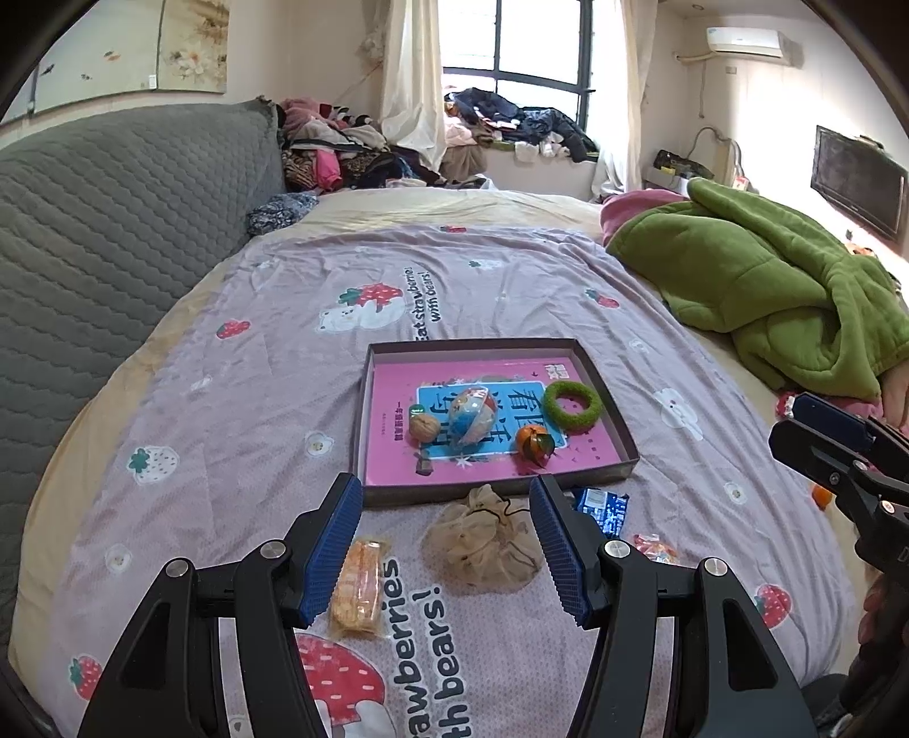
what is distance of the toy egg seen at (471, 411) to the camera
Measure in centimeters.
About 35.5 centimeters
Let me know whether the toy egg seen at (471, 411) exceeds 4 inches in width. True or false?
False
